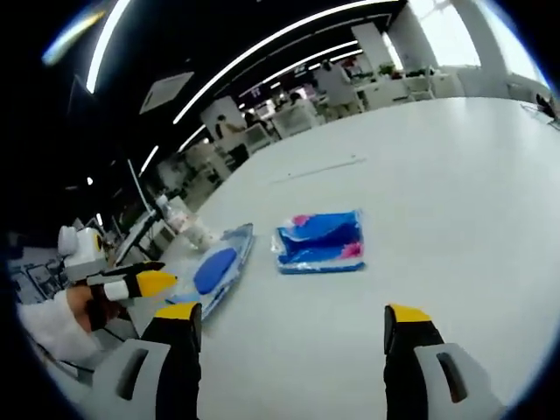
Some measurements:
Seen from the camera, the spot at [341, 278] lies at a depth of 21 cm.
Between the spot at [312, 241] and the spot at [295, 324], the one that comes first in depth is the spot at [295, 324].
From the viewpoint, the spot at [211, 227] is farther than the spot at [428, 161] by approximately 26 cm.
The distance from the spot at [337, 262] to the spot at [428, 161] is 28 cm.
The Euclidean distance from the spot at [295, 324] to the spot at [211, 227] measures 44 cm.
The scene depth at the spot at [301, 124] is 243 cm.
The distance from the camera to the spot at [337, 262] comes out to 23 cm.
